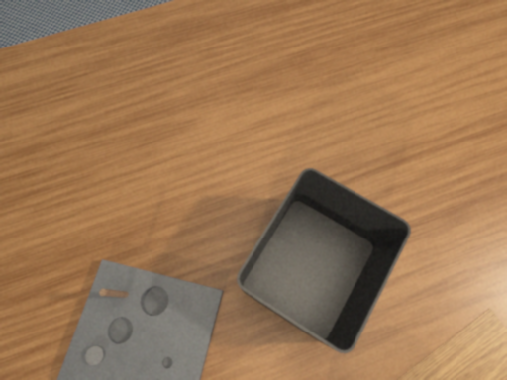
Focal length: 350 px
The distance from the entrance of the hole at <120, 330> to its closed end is 0.3 in.
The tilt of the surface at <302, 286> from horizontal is 0°.
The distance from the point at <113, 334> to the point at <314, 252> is 8.4 in.
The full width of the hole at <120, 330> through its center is 0.9 in.
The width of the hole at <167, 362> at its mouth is 0.4 in.
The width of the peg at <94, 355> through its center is 0.6 in.
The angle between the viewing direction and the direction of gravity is 18°.
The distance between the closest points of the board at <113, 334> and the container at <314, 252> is 0.7 in.
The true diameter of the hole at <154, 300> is 1.1 in.
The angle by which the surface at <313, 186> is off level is 90°.
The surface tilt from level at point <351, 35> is 0°.
